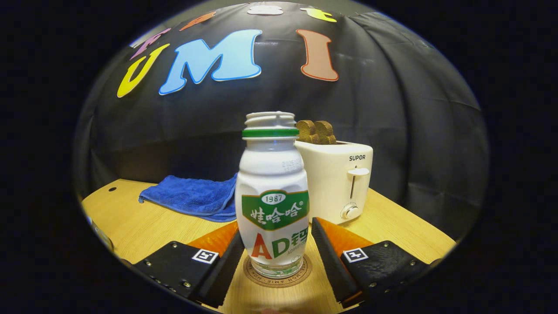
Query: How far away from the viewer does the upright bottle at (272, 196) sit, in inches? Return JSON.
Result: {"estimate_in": 3.0}
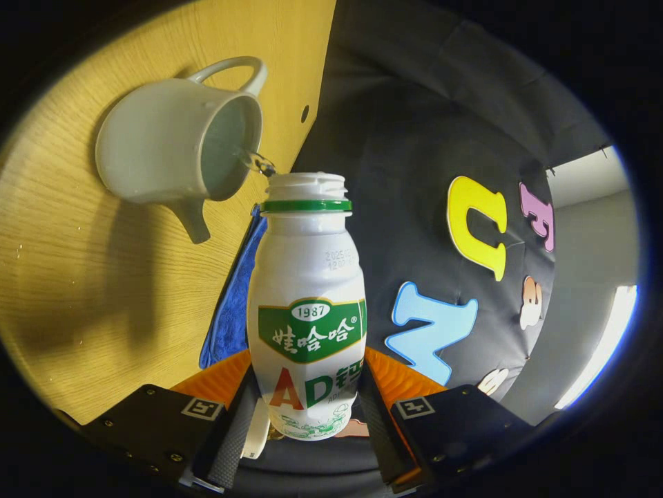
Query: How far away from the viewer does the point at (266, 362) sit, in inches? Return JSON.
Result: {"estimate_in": 3.4}
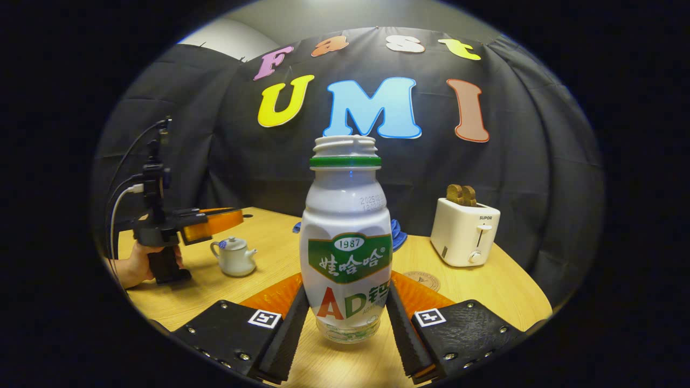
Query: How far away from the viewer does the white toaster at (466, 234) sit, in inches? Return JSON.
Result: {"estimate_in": 11.7}
